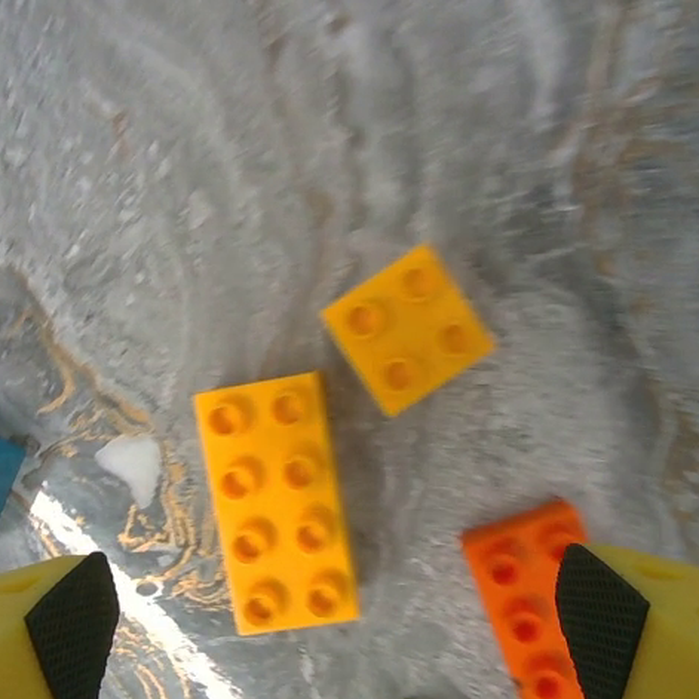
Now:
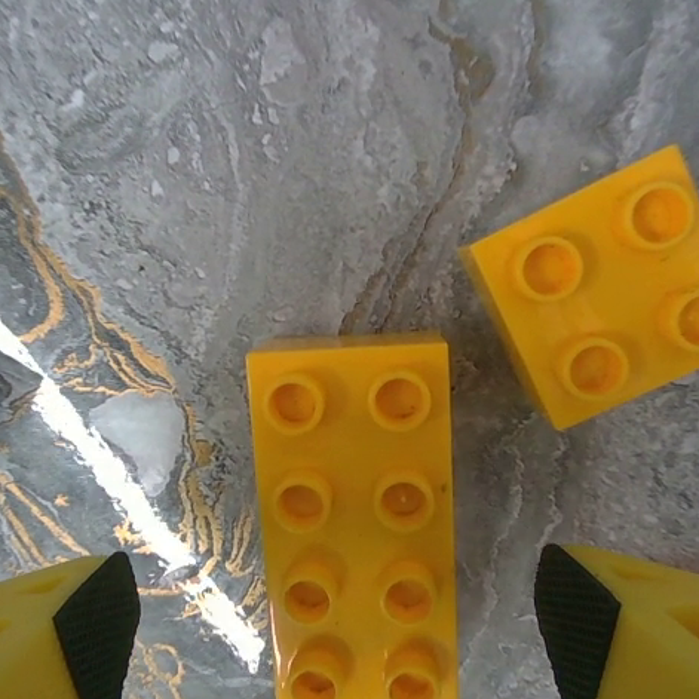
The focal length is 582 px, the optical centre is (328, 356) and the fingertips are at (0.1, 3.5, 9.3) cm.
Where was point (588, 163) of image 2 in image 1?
[397, 254]
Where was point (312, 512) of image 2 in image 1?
[244, 490]
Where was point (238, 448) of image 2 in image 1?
[199, 465]
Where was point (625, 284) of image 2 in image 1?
[410, 324]
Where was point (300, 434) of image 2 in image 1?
[228, 437]
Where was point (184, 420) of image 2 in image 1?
[161, 451]
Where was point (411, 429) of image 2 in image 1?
[298, 426]
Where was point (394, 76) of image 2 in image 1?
[271, 215]
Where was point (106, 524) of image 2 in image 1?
[112, 534]
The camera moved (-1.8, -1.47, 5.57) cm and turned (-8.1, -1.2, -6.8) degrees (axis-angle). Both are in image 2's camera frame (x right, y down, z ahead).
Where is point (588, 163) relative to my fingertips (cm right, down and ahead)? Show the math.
Match in image 1: (397, 254)
Lens distortion: small
Corrected for the turn = (397, 254) rotated by (8.1, 1.2, 6.8) degrees = (429, 176)
Parallax in x = 429 − 588 = -159 px
Pixels from centre = 429 − 328 = 101 px
Depth = (focal length × move right − pixels from centre × move ahead) ÷ parallax = (582 × (-1.8) − 101 × 5.57) ÷ (-159) = (-1047.6 − 562.57) ÷ (-159) = -1610.17 ÷ (-159) = 10.1 cm
Right of the camera = (x − centre x) × depth ÷ focal length = (588 − 328) × 10.1 ÷ 582 = 4.5 cm
Down from the camera = (y − centre y) × depth ÷ focal length = (163 − 356) × 10.1 ÷ 582 = -3.3 cm
Offset = (right, down, depth) − fingertips = (4.5, -3.3, 10.1) − (0.1, 3.5, 9.3) = (4.4, -6.8, 0.8) cm
If I closed now, would that point be between the fingertips? no
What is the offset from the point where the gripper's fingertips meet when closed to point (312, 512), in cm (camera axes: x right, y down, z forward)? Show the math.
Match in image 1: (244, 490)
Lens distortion: small
Corrected for the turn = (244, 490) rotated by (8.1, 1.2, 6.8) degrees = (248, 396)
Parallax in y = 396 − 512 = -116 px
Pixels from centre = 396 − 356 = 40 px
Depth = (focal length × move down − pixels from centre × move ahead) ÷ parallax = (582 × (-1.47) − 40 × 5.57) ÷ (-116) = (-855.54 − 222.8) ÷ (-116) = -1078.34 ÷ (-116) = 9.3 cm
Right of the camera = (x − centre x) × depth ÷ focal length = (312 − 328) × 9.3 ÷ 582 = -0.3 cm
Down from the camera = (y − centre y) × depth ÷ focal length = (512 − 356) × 9.3 ÷ 582 = 2.5 cm
Offset = (right, down, depth) − fingertips = (-0.3, 2.5, 9.3) − (0.1, 3.5, 9.3) = (-0.4, -1.0, 0.0) cm
If I closed now, would that point be between the fingertips? yes
